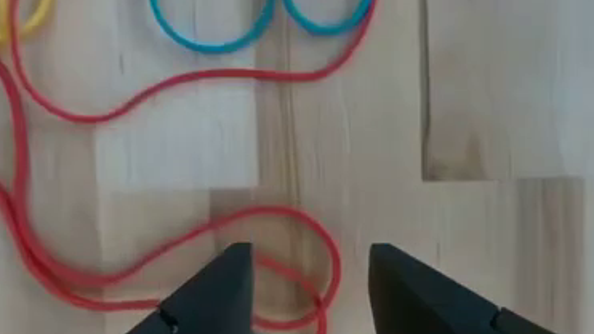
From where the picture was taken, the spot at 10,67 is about 5.4 in away.
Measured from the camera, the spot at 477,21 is 5.5 in away.
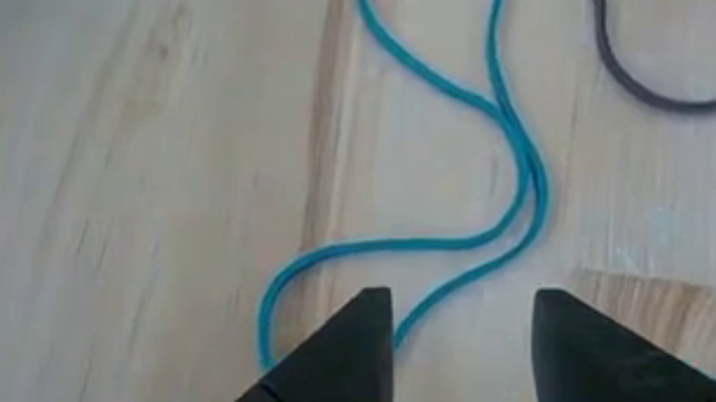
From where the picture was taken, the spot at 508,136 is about 7.0 in away.
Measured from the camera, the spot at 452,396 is 6.5 in away.
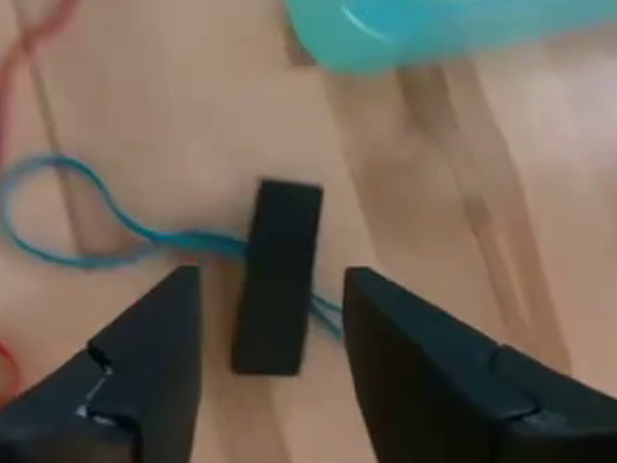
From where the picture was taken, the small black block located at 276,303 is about 7.2 in away.
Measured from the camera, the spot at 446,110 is 8.6 in away.
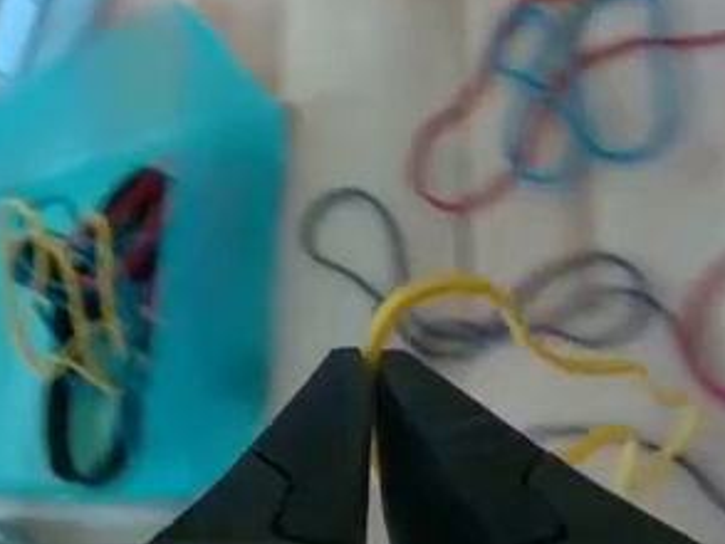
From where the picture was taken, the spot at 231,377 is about 11.3 in away.
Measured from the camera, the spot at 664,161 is 10.0 in away.
